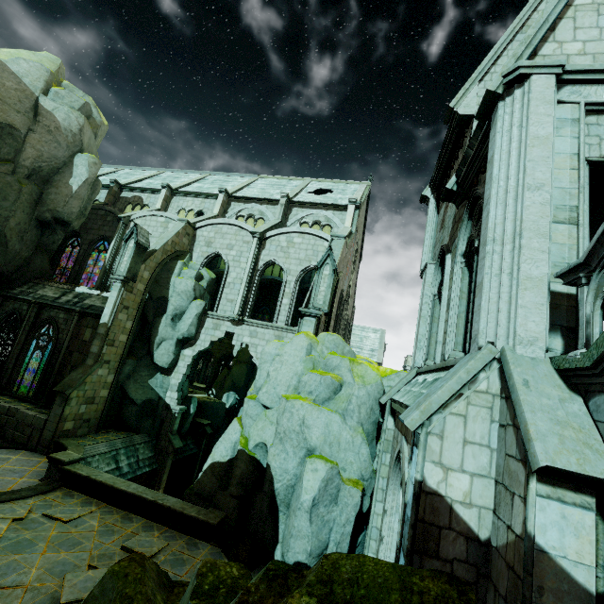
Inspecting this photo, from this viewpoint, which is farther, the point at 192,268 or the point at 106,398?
the point at 192,268

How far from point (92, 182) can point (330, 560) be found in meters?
27.2

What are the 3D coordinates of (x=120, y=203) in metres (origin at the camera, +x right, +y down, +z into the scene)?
(-18.06, -9.80, 30.02)

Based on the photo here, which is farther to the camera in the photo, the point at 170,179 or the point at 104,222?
the point at 170,179

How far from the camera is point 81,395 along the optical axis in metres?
16.2

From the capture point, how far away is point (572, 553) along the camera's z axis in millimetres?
3227

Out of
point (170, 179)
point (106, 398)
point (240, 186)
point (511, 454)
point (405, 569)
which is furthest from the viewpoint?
point (170, 179)

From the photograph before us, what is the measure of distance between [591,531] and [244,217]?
27011mm

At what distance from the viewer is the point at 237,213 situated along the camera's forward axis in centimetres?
2722

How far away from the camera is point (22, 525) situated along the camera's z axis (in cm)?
969

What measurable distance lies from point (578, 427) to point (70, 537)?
1361 cm

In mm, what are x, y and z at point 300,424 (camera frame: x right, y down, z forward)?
(-50, 4344, 10734)

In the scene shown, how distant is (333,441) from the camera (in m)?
10.7

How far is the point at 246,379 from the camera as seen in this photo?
3291 cm

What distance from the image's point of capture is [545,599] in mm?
3172

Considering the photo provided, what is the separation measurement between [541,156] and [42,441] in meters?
21.9

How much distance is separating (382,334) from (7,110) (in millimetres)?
47749

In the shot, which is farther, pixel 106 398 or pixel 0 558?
pixel 106 398

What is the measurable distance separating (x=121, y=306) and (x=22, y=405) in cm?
746

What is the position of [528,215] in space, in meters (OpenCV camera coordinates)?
(3.69, -1.41, 4.93)

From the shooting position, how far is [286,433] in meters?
11.1

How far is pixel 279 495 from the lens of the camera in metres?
10.8

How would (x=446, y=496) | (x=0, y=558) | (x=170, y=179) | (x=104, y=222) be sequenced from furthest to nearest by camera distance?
(x=170, y=179), (x=104, y=222), (x=0, y=558), (x=446, y=496)
